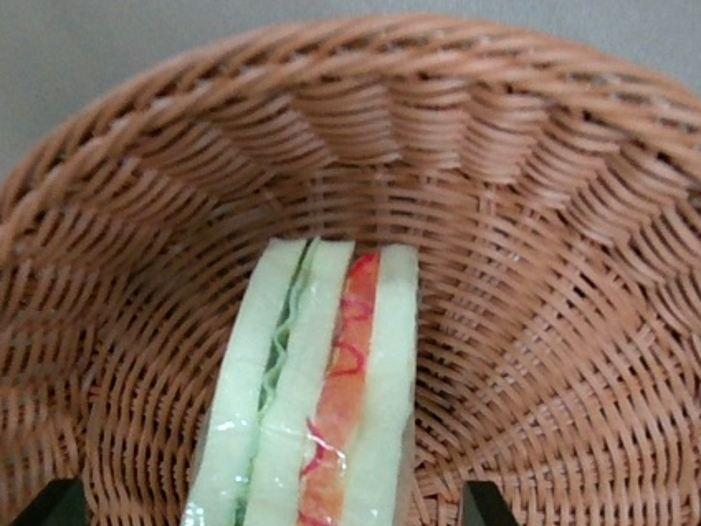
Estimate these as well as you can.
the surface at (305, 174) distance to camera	8.0 in
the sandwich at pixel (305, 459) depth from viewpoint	6.0 in
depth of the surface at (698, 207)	6.6 in
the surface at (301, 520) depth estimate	5.7 in
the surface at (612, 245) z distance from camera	7.8 in
